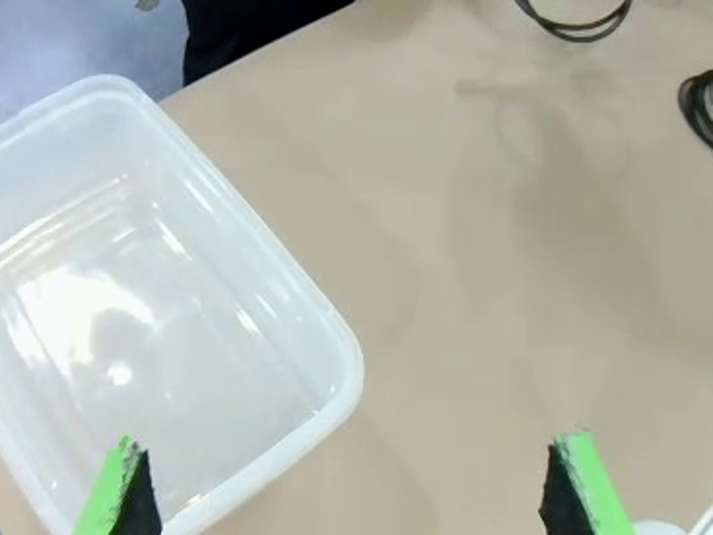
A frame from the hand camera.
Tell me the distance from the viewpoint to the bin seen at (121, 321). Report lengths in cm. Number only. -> 52.7
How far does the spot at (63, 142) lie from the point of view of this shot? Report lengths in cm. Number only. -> 52.2
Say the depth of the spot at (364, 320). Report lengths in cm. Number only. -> 54.8
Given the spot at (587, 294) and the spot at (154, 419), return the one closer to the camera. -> spot at (154, 419)
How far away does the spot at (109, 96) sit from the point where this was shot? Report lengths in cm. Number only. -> 51.0
